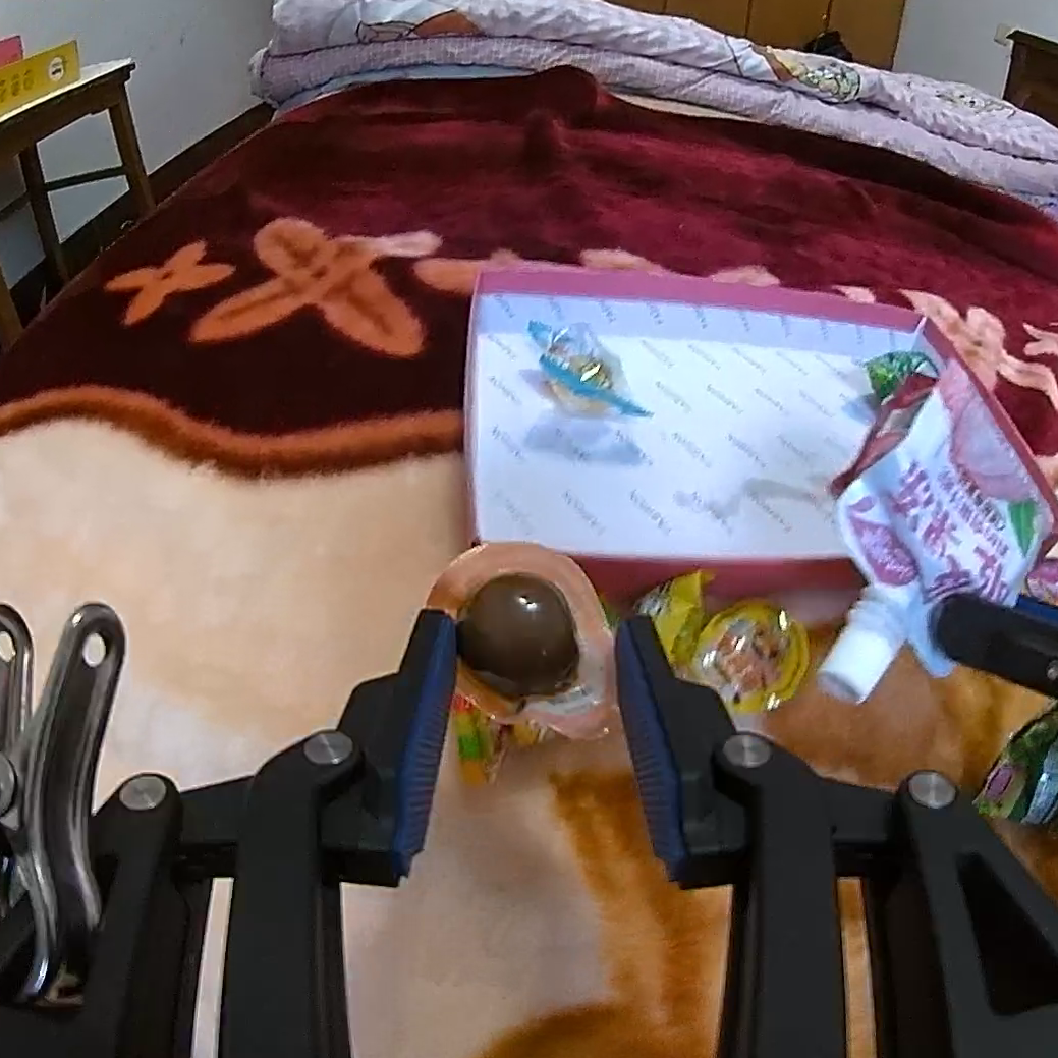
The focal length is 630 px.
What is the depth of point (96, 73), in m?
0.836
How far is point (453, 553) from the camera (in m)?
0.224
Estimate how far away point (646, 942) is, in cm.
13.3
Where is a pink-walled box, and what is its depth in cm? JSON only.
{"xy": [749, 383], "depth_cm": 30.6}
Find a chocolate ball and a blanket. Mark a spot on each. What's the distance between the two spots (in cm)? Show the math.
Chocolate ball: pixel (517, 635), depth: about 11.8 cm
Blanket: pixel (218, 442), depth: about 25.2 cm
Gap in the image plane: about 14.2 cm
Depth gap = 25.2 - 11.8 = 13.4 cm
Distance = sqrt(gap in the image plane^2 + depth gap^2) = sqrt(14.2^2 + 13.4^2) = 19.5 cm
